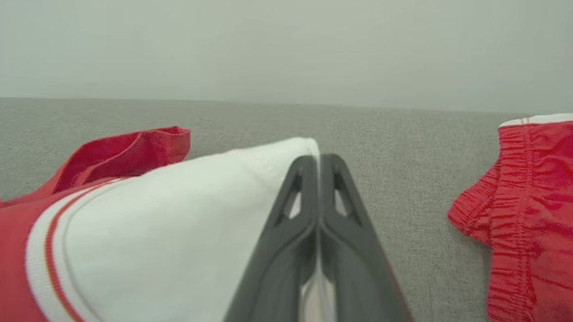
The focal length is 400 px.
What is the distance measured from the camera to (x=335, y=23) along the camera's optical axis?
1.503 feet

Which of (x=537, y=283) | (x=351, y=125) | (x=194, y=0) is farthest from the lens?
(x=194, y=0)

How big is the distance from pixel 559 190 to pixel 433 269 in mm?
82

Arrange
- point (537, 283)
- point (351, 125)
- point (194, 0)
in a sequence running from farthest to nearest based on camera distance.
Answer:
point (194, 0) → point (351, 125) → point (537, 283)

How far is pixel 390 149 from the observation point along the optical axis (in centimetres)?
31.6

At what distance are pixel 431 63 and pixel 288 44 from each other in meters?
0.176

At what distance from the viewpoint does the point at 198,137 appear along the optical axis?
347mm

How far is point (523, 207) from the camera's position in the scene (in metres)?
0.197

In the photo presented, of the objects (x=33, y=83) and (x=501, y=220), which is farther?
(x=33, y=83)

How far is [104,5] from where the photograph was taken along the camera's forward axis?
51.2cm

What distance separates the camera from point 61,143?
366mm

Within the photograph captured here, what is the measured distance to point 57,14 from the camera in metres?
0.531

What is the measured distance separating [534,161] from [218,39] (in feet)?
1.328

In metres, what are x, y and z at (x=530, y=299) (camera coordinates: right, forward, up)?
(0.114, 0.180, -0.064)

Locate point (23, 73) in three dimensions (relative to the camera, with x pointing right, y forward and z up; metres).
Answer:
(-0.400, 0.604, 0.134)

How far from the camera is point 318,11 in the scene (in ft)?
1.491

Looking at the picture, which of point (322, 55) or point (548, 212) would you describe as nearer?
point (548, 212)

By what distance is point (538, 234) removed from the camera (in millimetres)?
183

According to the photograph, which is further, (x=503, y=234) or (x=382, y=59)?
(x=382, y=59)

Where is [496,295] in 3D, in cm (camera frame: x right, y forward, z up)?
(10.2, 19.0, -6.6)

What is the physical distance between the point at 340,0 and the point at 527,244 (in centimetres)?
34.3

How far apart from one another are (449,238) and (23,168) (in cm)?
33.9

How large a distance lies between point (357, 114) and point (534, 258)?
207mm
